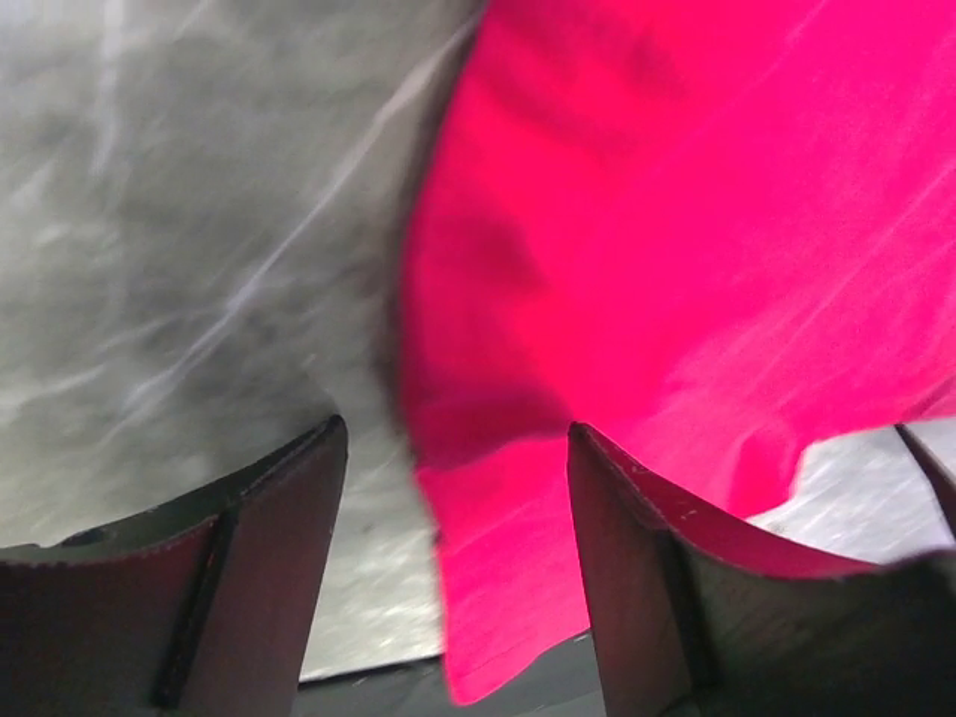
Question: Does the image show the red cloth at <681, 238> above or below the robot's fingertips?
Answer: above

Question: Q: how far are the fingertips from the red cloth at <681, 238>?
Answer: ~8.6 cm

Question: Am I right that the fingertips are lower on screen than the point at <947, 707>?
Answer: no

